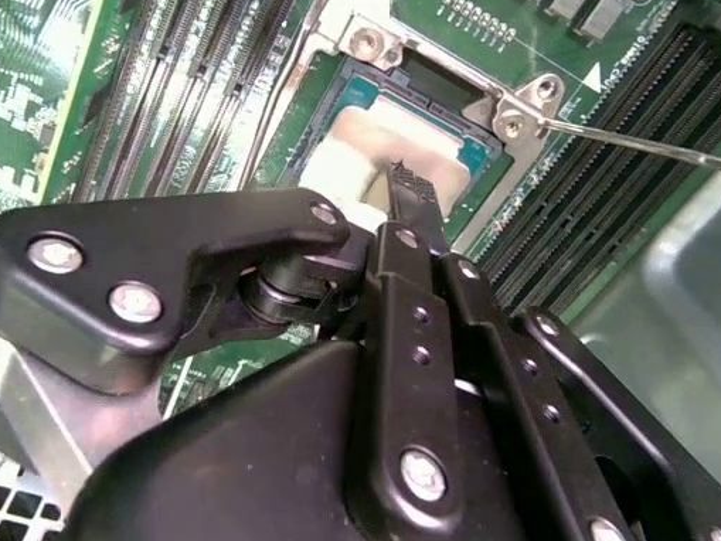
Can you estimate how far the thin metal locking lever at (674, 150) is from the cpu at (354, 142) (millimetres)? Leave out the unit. 77
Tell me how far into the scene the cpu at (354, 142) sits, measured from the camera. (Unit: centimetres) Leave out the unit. 15.1
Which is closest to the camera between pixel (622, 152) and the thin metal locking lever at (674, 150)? thin metal locking lever at (674, 150)
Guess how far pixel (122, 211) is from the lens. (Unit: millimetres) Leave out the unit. 83
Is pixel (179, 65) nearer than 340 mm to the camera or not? yep
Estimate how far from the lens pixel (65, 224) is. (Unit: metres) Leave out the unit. 0.075
